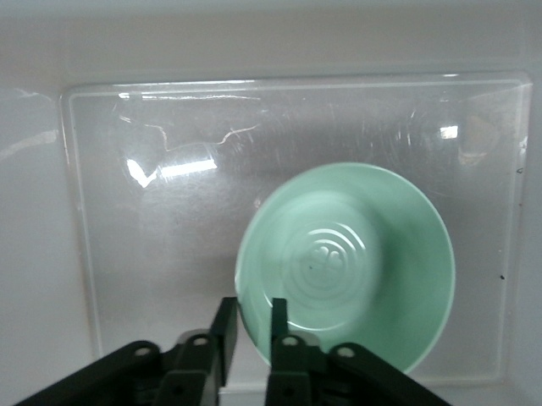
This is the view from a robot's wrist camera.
Estimate the distance from the camera to pixel column 75, row 150. No need to be exact. Answer in a sentence.
It's 8 inches away.
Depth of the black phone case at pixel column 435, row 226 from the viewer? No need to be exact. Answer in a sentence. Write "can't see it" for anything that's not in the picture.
can't see it
